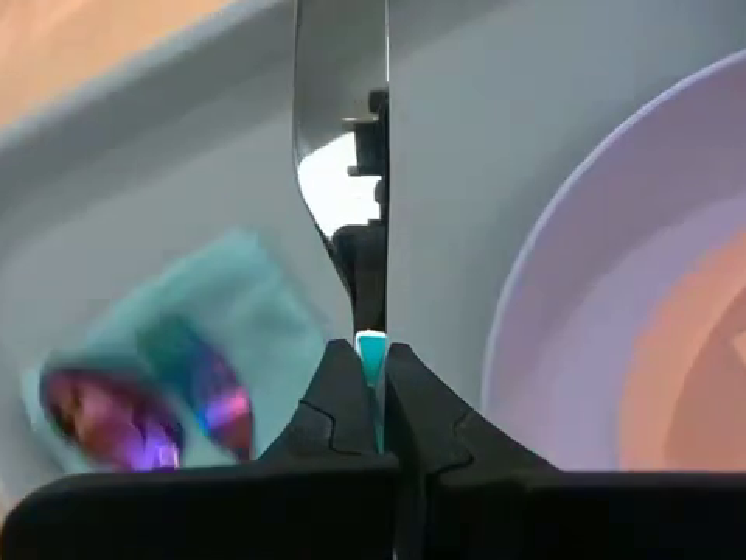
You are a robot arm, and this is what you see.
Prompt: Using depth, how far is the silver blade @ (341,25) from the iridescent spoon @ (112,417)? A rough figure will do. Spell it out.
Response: Eighteen centimetres.

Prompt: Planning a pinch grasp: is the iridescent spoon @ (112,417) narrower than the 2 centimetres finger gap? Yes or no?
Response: No.

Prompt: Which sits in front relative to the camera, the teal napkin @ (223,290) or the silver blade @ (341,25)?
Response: The silver blade.

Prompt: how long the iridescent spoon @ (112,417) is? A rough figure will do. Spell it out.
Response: Six centimetres.

